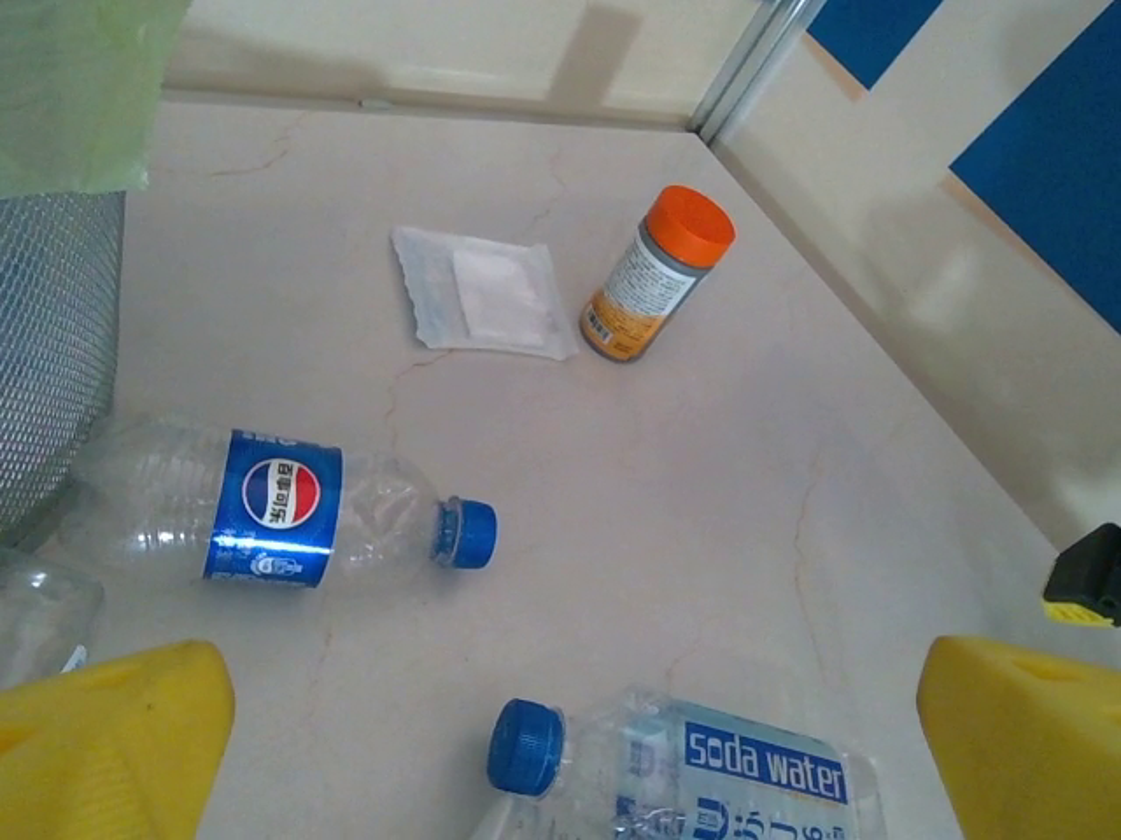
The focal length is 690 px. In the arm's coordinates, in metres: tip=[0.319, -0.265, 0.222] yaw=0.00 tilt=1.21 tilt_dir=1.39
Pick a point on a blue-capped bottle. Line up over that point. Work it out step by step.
Blue-capped bottle: at (181, 499)
Spot straight below the gripper: below the image
Offset right in the image ≈ -0.077 m
Offset up in the image ≈ 0.099 m
Image right, in the arm's axes = (cos(yaw), sin(yaw)) = (cos(0.00), sin(0.00)) = (1.000, 0.000)
Image up, in the arm's axes = (-sin(yaw), cos(yaw)) = (0.000, 1.000)
Move = offset right × image right + offset up × image up = -0.077 × (1.000, 0.000) + 0.099 × (0.000, 1.000) = (-0.077, 0.099) m
Target = tip + move = (0.319, -0.265) + (-0.077, 0.099) = (0.242, -0.166) m
Length of the move = √((-0.077)² + 0.099²) = 0.125 m
Already lined up (within 0.02 m)? 0.125 ≥ 0.02, so no
